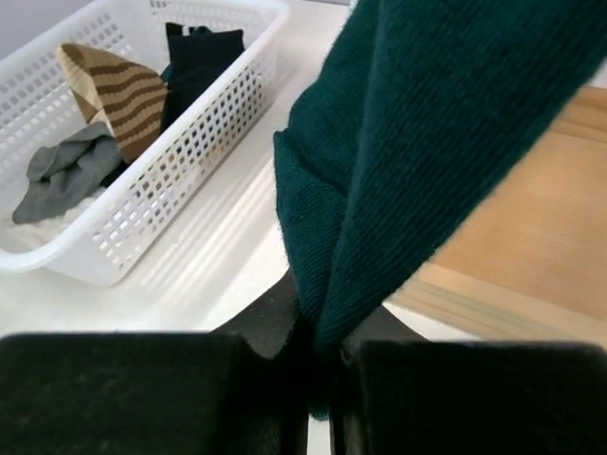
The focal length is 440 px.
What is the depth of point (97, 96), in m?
0.50
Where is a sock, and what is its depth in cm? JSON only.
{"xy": [119, 90], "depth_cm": 47.4}
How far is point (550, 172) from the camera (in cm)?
38.1
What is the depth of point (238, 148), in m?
0.47
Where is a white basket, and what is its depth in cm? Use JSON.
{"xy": [27, 111], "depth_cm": 46.3}
